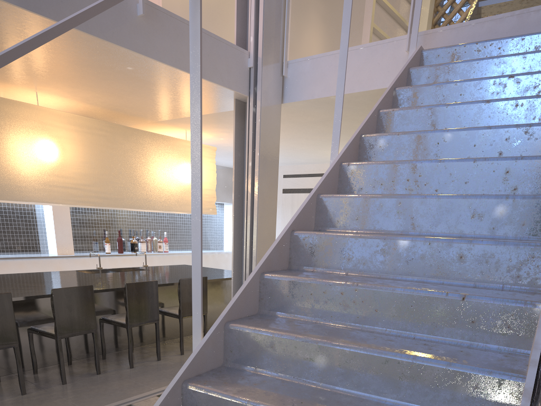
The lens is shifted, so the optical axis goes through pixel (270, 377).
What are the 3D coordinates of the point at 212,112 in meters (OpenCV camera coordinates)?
(-0.30, -1.36, 2.22)

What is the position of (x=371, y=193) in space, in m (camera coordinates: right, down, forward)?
(0.26, -0.47, 1.12)

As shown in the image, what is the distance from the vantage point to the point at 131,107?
86.3 inches

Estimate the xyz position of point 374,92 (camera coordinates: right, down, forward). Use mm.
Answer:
(427, -1174, 1787)

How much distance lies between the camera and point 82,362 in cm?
219

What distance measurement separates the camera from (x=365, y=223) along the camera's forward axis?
3.35 ft

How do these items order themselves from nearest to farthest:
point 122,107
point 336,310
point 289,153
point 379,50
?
point 336,310
point 379,50
point 122,107
point 289,153

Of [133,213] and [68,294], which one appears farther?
[133,213]

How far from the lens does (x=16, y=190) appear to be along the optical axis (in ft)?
6.55

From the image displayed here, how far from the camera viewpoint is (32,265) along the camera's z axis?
9.90ft

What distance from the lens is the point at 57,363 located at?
7.05 ft

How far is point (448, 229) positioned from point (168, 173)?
2.16 meters

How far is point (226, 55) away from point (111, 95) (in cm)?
61

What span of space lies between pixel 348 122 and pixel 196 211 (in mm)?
1965

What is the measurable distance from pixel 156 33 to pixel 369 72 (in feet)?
2.73

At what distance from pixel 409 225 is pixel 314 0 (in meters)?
3.19

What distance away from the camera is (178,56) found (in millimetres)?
1604

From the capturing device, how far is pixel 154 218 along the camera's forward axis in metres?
3.95

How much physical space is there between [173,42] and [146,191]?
1029 millimetres

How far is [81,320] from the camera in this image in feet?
6.22

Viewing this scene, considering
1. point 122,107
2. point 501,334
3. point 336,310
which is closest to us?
point 501,334

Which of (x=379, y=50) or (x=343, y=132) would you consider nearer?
(x=379, y=50)

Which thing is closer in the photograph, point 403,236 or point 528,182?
point 403,236
